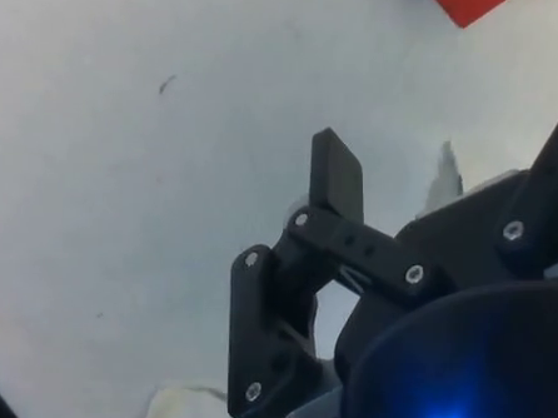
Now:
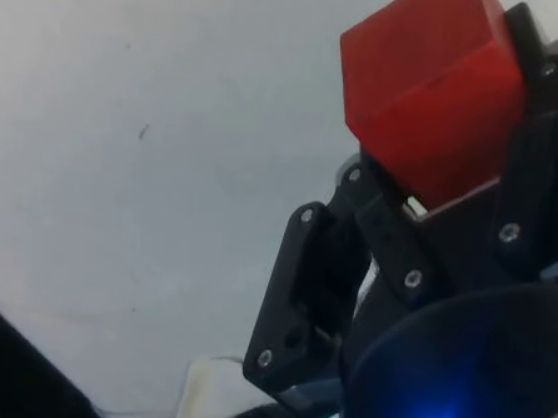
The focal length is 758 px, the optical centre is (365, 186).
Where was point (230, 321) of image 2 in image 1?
[219, 343]
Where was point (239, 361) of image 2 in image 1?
[220, 395]
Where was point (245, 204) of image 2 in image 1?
[274, 199]
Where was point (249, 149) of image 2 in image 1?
[297, 128]
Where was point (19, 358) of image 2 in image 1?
out of view
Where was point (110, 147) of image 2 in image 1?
[116, 101]
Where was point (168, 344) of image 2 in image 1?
[134, 364]
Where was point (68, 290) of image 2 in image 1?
[20, 283]
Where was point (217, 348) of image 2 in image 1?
[194, 375]
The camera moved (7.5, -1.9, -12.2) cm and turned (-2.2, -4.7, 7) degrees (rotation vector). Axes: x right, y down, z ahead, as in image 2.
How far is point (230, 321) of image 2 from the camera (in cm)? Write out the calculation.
In image 1: (219, 343)
Lens distortion: small
Without the rotation = (219, 343) rotated by (2.2, 4.7, -7) degrees = (301, 324)
Parallax in x = 301 - 230 = 71 px
Pixels from centre = 301 - 365 = -64 px
Depth = (focal length * move right - pixels from centre * move ahead) / parallax = (758 * 7.5 - (-64) * (-12.2)) / 71 = (5685 - 780.8) / 71 = 4904.2 / 71 = 69.1 cm
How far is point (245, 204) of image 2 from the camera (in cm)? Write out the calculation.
In image 1: (274, 199)
Lens distortion: small
Without the rotation = (274, 199) rotated by (2.2, 4.7, -7) degrees = (337, 177)
Parallax in x = 337 - 245 = 92 px
Pixels from centre = 337 - 365 = -28 px
Depth = (focal length * move right - pixels from centre * move ahead) / parallax = (758 * 7.5 - (-28) * (-12.2)) / 92 = (5685 - 341.6) / 92 = 5343.4 / 92 = 58.1 cm
